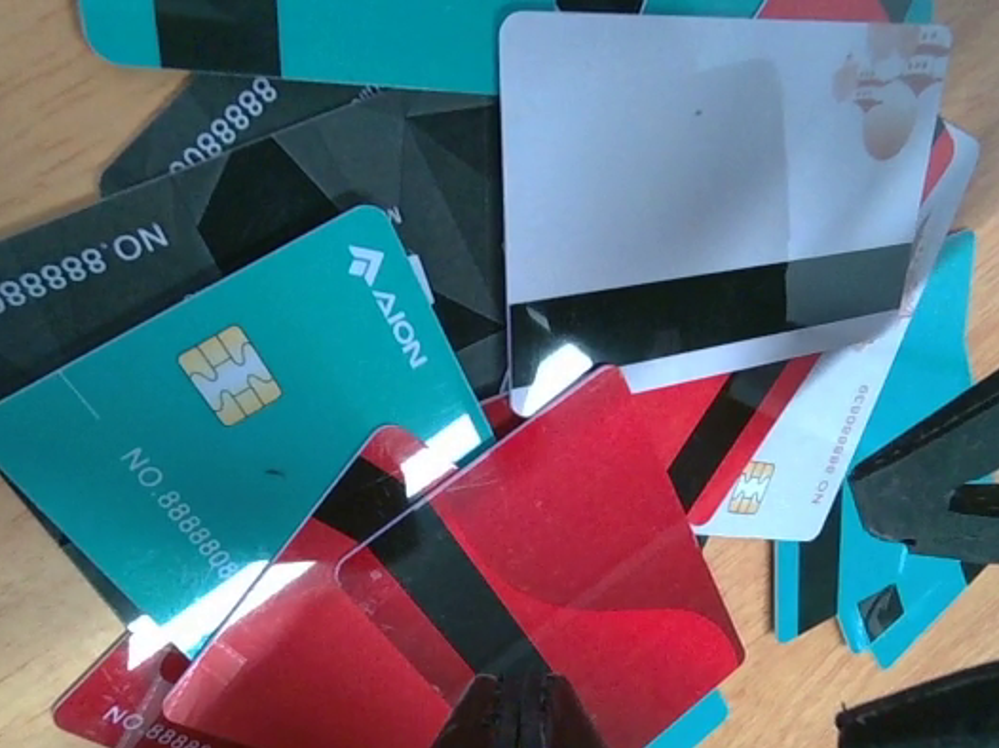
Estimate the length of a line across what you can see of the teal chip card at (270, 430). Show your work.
Physical size ≈ 5.4 cm
Edges: (72, 542), (443, 334)
Size in pixels = sqrt((443 - 72)^2 + (542 - 334)^2) = 425 px
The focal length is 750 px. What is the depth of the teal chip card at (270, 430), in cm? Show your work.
Depth = focal length * physical size / size in pixels = 750 * 5.4 / 425 = 9.5 cm
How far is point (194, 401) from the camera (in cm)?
9.1
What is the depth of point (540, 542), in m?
0.12
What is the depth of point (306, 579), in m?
0.11
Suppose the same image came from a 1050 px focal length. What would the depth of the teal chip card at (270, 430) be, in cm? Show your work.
Depth = focal length * physical size / size in pixels = 1050 * 5.4 / 425 = 13.3 cm
